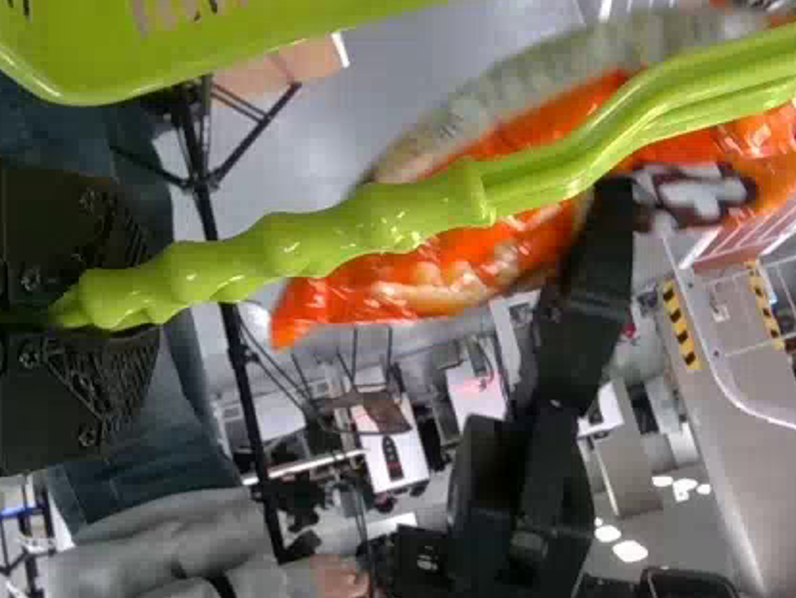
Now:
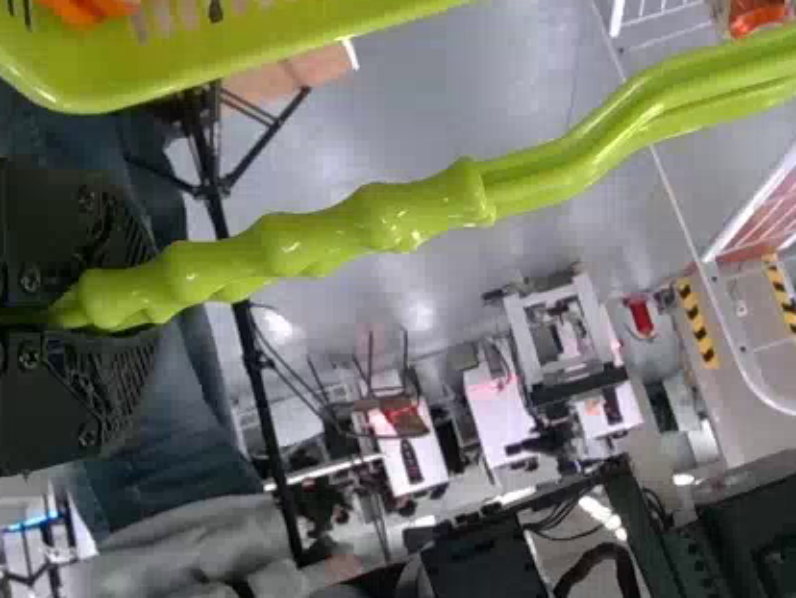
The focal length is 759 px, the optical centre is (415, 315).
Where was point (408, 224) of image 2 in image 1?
moved
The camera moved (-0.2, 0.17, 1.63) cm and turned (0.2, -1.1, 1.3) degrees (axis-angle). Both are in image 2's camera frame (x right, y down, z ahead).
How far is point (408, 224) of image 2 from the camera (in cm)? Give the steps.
In image 1: it moved, so can't triangulate
Estimated depth ≈ 15.1 cm
